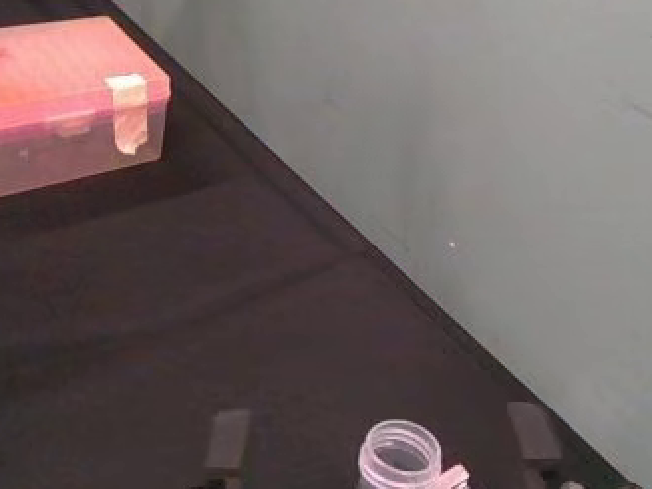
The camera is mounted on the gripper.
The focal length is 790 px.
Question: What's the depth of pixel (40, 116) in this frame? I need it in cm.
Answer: about 39.1 cm

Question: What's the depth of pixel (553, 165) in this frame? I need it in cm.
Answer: about 76.0 cm

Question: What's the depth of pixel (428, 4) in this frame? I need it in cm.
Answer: about 81.8 cm

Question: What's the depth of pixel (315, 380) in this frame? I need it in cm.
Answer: about 35.5 cm

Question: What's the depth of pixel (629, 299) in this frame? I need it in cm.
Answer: about 74.3 cm

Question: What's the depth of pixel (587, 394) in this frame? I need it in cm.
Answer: about 82.4 cm

